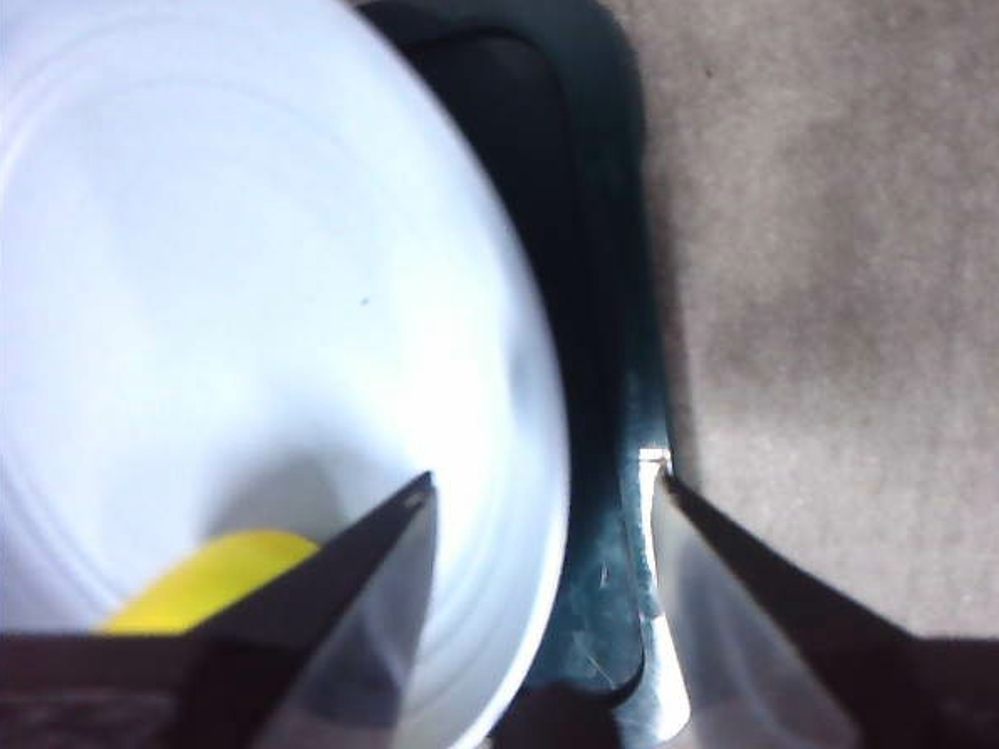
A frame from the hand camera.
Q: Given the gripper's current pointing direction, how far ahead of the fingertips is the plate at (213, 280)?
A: 6.4 centimeters
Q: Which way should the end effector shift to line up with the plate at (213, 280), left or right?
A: left
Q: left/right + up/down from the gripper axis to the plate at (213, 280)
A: left by 7.7 centimeters, then up by 2.3 centimeters
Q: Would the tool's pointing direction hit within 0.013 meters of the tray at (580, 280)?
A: nope
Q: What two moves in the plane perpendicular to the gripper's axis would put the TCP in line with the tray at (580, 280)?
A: right by 0.6 centimeters, then up by 3.0 centimeters
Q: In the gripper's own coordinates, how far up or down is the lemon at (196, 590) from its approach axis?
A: down by 2.6 centimeters
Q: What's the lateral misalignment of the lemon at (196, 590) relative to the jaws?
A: left by 6.8 centimeters
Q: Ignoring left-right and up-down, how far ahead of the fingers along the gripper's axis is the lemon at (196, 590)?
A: 1.6 centimeters
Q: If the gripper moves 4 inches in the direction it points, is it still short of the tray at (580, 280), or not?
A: nope
